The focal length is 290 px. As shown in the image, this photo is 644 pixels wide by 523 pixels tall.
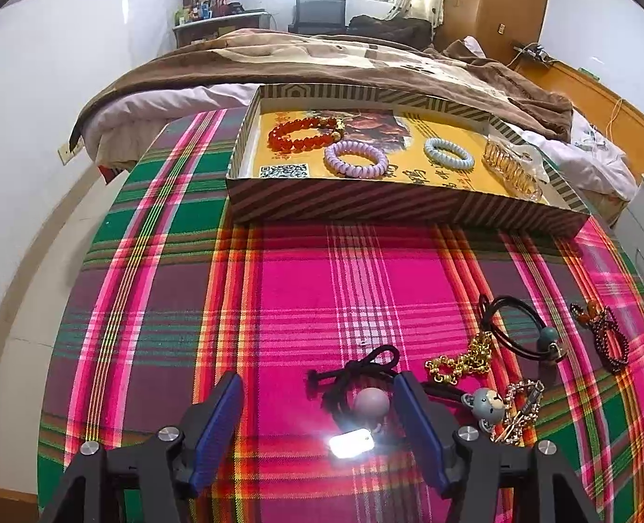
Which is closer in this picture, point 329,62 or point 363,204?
point 363,204

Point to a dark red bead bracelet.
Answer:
[606, 336]

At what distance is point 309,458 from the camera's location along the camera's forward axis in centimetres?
9.8

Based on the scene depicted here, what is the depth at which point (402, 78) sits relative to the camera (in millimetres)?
734

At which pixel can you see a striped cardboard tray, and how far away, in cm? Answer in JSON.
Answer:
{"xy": [371, 206], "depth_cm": 18.2}

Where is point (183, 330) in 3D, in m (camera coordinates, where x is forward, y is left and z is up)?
(0.133, 0.071, -0.034)

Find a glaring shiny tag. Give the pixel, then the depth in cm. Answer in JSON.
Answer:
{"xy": [352, 442], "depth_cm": 9.9}

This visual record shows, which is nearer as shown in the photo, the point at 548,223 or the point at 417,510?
the point at 417,510

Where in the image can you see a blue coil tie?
(448, 153)

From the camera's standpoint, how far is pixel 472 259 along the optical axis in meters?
0.180

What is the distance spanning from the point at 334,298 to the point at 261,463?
0.090 meters

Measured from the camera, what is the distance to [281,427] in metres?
0.107

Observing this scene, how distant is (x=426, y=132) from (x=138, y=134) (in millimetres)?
613

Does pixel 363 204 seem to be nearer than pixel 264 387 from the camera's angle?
No

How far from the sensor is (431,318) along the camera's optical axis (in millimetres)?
148

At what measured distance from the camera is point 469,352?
0.435 ft

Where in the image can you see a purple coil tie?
(355, 159)

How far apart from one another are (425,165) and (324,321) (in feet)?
0.613

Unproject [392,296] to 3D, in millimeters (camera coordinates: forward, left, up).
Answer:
(156, -39, -19)

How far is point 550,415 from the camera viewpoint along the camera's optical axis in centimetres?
10.8

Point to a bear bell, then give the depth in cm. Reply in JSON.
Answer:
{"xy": [486, 404], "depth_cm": 10.3}

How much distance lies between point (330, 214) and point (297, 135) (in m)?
0.133

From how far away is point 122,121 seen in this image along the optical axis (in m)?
0.503
